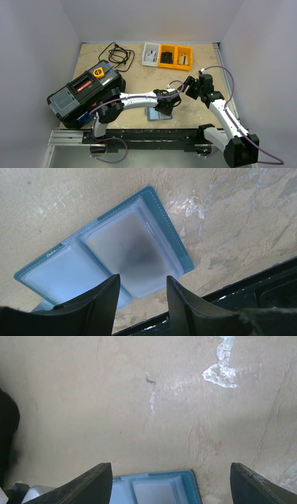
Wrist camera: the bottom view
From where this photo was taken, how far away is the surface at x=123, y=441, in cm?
32.9 cm
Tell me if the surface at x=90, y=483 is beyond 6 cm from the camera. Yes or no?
Yes
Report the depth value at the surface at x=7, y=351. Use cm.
45.3 cm
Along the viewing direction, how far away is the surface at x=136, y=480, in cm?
32.1 cm
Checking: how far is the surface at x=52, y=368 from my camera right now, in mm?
388 mm
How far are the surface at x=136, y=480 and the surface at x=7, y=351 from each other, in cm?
30.1 cm
